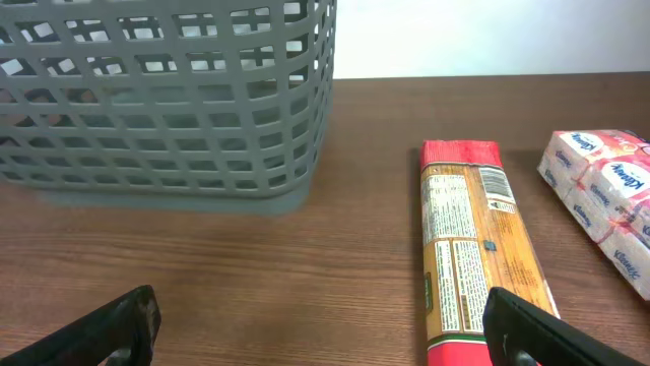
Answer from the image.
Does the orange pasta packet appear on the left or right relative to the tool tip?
Right.
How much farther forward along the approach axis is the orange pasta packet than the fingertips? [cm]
13.2 centimeters.
